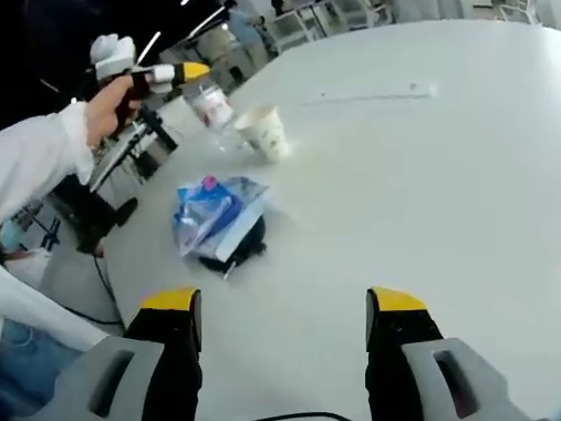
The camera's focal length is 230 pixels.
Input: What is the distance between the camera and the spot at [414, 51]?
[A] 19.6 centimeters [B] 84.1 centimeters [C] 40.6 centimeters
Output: [C] 40.6 centimeters
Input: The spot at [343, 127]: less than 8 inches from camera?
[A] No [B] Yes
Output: [A] No
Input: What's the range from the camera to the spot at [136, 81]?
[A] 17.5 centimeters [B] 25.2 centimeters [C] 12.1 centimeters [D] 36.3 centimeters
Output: [B] 25.2 centimeters
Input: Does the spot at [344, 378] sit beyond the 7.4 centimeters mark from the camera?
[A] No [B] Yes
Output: [B] Yes
